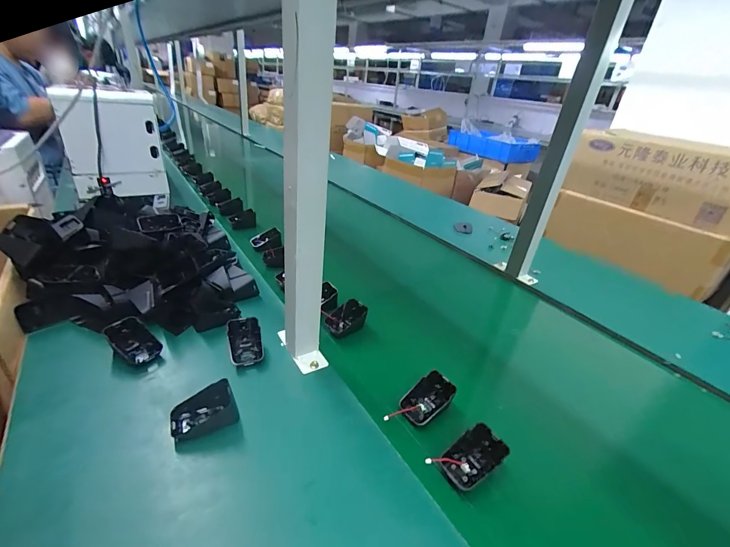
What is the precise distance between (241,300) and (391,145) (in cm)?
178.3

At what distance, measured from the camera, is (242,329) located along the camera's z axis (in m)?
0.513

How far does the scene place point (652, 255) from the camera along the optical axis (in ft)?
3.819

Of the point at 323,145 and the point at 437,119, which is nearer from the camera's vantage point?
the point at 323,145

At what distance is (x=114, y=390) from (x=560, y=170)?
840mm

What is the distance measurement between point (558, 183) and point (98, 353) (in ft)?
2.827

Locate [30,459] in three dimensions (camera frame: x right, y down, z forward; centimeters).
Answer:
(-33.6, 18.7, 34.6)

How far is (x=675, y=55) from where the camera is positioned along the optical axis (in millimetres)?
1307

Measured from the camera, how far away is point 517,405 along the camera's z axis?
2.148ft

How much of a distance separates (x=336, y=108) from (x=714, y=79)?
1.927 meters

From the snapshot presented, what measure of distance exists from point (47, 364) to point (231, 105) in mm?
2289

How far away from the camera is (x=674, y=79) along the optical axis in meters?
1.387

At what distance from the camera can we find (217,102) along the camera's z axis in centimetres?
236.3

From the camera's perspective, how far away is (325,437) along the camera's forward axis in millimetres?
414

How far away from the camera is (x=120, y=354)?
1.486ft

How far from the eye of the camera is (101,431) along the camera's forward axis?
0.375 meters

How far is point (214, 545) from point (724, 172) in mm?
1426

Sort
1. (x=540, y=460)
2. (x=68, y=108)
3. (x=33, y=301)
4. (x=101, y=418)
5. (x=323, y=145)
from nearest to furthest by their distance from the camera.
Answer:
(x=101, y=418), (x=33, y=301), (x=540, y=460), (x=68, y=108), (x=323, y=145)

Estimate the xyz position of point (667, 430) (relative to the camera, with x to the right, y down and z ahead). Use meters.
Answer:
(0.467, 0.243, 0.532)

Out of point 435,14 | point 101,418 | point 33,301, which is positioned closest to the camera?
point 101,418

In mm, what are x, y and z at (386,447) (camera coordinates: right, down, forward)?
(25, 203, 401)

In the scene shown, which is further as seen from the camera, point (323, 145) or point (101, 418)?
point (323, 145)

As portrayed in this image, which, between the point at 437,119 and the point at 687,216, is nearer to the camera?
the point at 687,216
